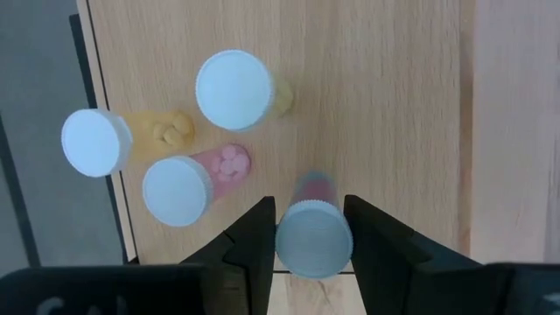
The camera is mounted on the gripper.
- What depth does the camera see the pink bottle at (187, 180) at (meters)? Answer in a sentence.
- The pink bottle at (187, 180) sits 0.102m from the camera.
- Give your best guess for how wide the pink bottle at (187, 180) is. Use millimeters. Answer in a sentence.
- The span of the pink bottle at (187, 180) from edge to edge is 21mm.
